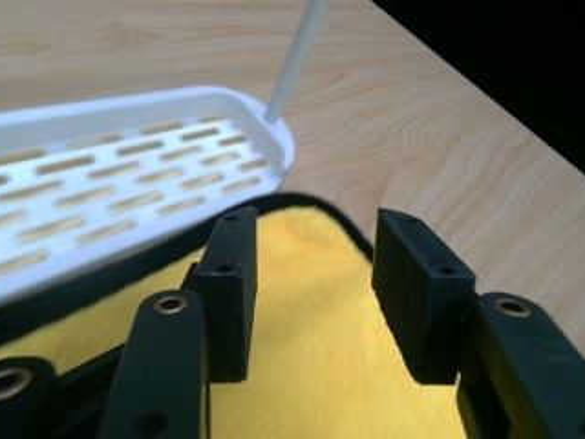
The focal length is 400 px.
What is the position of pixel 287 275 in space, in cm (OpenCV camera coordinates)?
(-0.2, 2.3, 16.4)

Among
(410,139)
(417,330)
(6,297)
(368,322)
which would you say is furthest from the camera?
(410,139)

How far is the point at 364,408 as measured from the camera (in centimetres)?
14.5

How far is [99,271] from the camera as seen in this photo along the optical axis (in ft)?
0.45

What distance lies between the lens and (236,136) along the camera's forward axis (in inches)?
7.99

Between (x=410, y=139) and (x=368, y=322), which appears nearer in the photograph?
(x=368, y=322)

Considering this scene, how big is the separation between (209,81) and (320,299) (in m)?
0.16

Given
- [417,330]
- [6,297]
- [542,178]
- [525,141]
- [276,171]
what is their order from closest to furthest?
[417,330], [6,297], [276,171], [542,178], [525,141]

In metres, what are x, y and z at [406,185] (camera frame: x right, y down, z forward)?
(0.072, -0.021, 0.253)

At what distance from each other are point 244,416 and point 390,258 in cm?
7.5

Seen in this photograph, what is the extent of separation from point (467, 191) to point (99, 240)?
0.23 meters

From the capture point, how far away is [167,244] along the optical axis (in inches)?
5.95

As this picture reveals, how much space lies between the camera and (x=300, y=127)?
250 millimetres

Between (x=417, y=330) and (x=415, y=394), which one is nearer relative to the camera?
(x=417, y=330)

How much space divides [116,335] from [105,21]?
0.21 meters

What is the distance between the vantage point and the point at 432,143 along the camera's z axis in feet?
0.98

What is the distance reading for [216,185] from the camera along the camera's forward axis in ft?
0.58

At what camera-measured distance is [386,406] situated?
14.9cm

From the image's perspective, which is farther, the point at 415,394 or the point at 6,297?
the point at 415,394

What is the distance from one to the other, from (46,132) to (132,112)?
0.04 meters

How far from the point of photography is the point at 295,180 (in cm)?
21.7

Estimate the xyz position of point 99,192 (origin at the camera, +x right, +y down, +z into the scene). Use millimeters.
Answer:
(-75, -10, 152)
